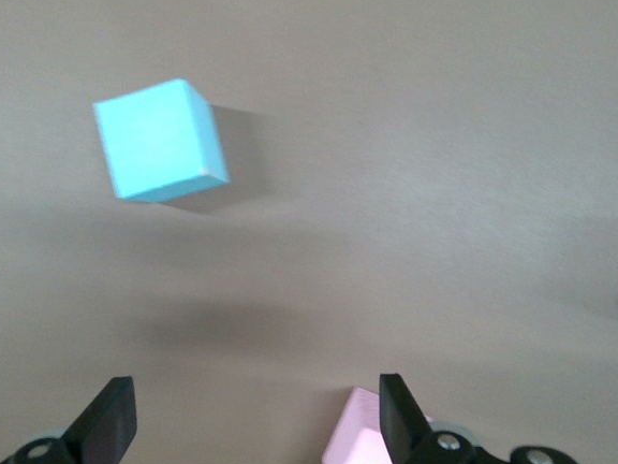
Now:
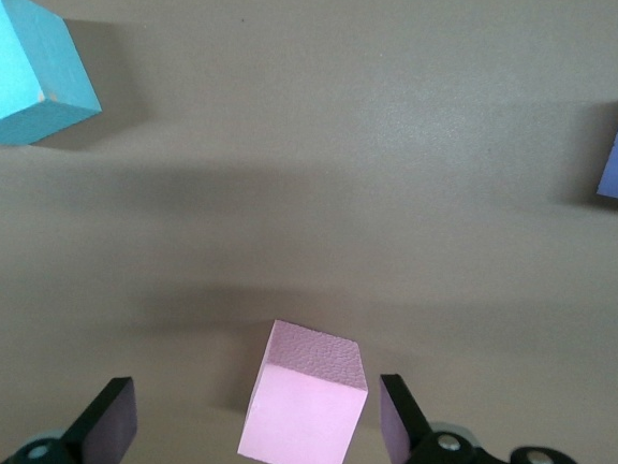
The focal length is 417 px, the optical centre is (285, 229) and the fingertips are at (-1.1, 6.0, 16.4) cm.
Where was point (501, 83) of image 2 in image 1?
[577, 198]
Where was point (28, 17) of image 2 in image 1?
[198, 106]
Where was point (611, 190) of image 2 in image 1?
out of view
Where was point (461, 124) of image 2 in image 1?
[540, 228]
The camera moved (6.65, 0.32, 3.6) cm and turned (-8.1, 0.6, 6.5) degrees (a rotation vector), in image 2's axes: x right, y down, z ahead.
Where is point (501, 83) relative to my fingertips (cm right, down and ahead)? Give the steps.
Match in image 1: (577, 198)
Lens distortion: small
With the camera's turn undone = (577, 198) rotated by (8.1, -0.6, -6.5) degrees = (569, 105)
Parallax in x = 569 - 501 = 68 px
Pixels from centre = 569 - 285 = 284 px
Depth = (focal length * move right - pixels from centre * move ahead) / parallax = (417 * 6.65 - 284 * 3.6) / 68 = (2773.05 - 1022.4) / 68 = 1750.65 / 68 = 25.7 cm
Right of the camera: about 13.5 cm
Down from the camera: about -9.1 cm
From the fingertips = (right, down, depth) - fingertips = (13.5, -9.1, 25.7) - (-1.1, 6.0, 16.4) = (14.6, -15.1, 9.3) cm
Between the fingers? no
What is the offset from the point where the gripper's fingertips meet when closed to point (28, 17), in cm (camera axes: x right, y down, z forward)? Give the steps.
Match in image 1: (198, 106)
Lens distortion: small
With the camera's turn undone = (198, 106) rotated by (8.1, -0.6, -6.5) degrees = (171, 50)
Parallax in x = 171 - 28 = 143 px
Pixels from centre = 171 - 285 = -114 px
Depth = (focal length * move right - pixels from centre * move ahead) / parallax = (417 * 6.65 - (-114) * 3.6) / 143 = (2773.05 - (-410.4)) / 143 = 3183.45 / 143 = 22.3 cm
Right of the camera: about -14.0 cm
Down from the camera: about -11.5 cm
From the fingertips = (right, down, depth) - fingertips = (-14.0, -11.5, 22.3) - (-1.1, 6.0, 16.4) = (-12.9, -17.5, 5.9) cm
Between the fingers? no
